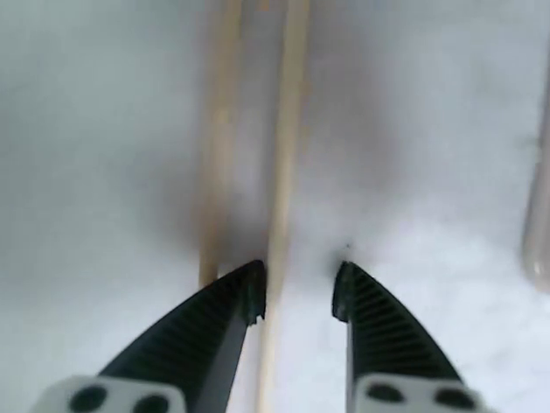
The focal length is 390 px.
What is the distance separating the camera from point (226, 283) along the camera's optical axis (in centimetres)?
12.0

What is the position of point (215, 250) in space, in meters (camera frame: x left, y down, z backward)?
(0.021, 0.016, -0.141)

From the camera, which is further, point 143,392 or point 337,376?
point 337,376

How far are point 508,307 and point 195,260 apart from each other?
0.391ft

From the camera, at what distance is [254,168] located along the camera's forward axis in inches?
5.27

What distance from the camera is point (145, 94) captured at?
125 mm

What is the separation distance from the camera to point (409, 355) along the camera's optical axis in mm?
88

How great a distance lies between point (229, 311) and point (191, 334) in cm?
1.3

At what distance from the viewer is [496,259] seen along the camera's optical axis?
0.144 metres

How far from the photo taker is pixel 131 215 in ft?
0.444

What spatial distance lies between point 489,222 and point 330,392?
88mm

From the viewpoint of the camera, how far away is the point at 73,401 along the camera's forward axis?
7.4cm

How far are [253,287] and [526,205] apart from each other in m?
0.099

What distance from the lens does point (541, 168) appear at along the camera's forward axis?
0.134 metres

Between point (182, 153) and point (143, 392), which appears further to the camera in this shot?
point (182, 153)

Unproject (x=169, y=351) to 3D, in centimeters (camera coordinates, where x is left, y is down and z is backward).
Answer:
(2.5, 3.4, -9.3)

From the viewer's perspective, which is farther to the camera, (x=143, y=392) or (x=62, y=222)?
(x=62, y=222)

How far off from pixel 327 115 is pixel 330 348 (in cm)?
8.7

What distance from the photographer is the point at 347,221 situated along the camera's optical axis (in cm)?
13.7

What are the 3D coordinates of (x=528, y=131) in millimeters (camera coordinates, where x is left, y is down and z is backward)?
(-85, -25, -131)
